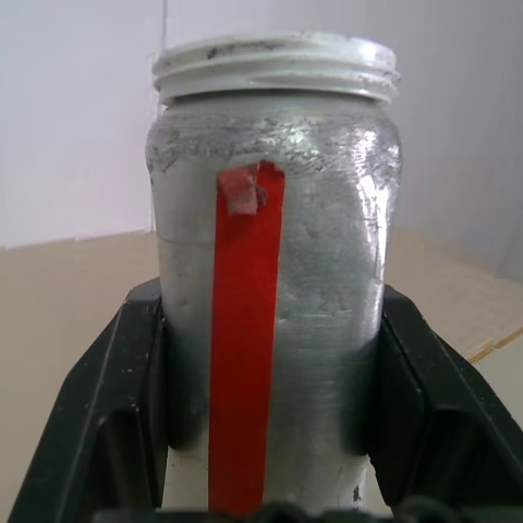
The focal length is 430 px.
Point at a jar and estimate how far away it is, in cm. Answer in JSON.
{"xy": [274, 295], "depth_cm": 6.2}
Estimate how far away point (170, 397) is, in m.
0.075
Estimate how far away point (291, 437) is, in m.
0.068
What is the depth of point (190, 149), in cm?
6.2
